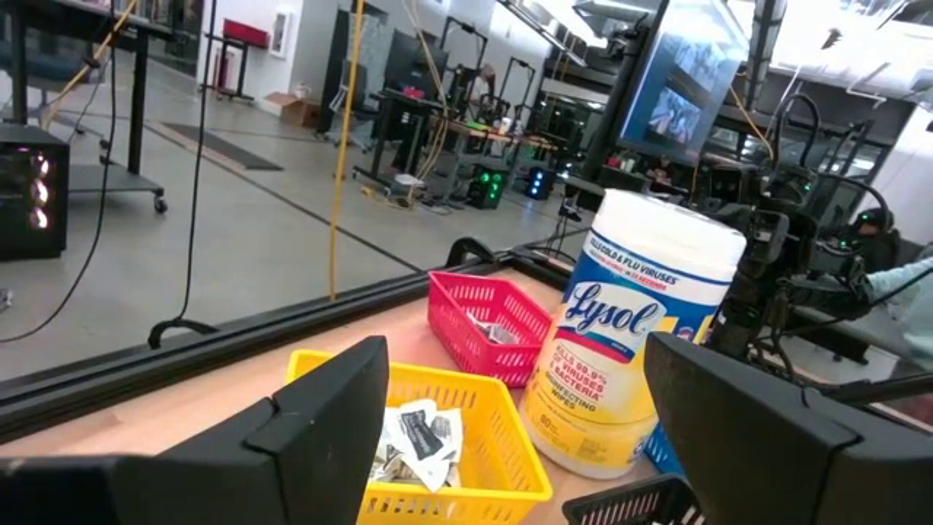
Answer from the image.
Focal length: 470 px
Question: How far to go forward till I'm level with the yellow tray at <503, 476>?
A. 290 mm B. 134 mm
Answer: B

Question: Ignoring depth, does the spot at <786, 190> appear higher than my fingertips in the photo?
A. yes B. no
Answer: A

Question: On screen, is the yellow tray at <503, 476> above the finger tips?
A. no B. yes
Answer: A

